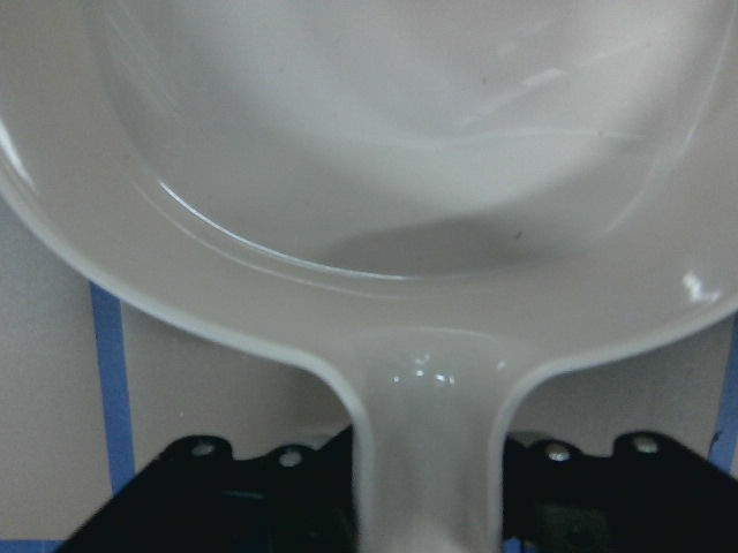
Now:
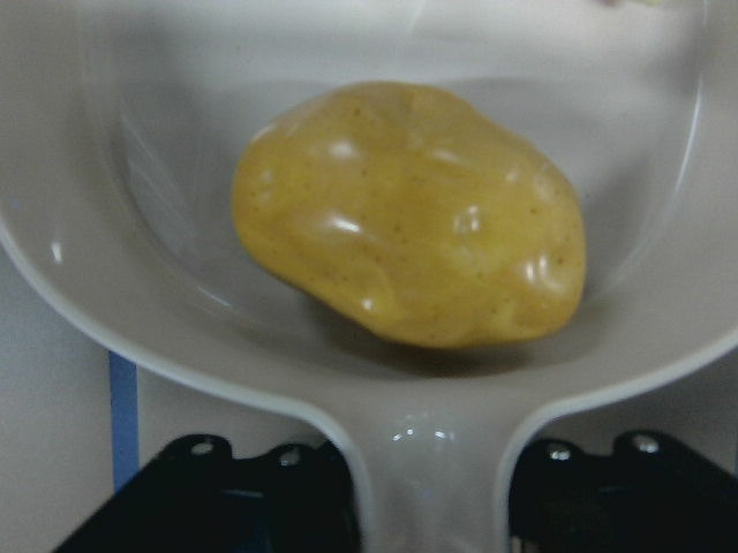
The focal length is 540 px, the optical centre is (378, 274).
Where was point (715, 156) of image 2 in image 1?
out of view
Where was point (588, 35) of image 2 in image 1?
out of view
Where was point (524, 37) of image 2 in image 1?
out of view
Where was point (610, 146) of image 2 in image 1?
out of view
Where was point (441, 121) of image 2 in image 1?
out of view
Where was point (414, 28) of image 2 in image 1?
out of view
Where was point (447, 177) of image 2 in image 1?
out of view
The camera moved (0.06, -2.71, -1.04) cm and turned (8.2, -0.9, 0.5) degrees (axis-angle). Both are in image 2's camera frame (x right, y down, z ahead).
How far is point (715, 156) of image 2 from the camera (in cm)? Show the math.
In image 1: out of view, so can't triangulate
Depth by eye ≈ 17.6 cm
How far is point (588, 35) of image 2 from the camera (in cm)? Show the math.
In image 1: out of view, so can't triangulate
Depth by eye ≈ 18.6 cm
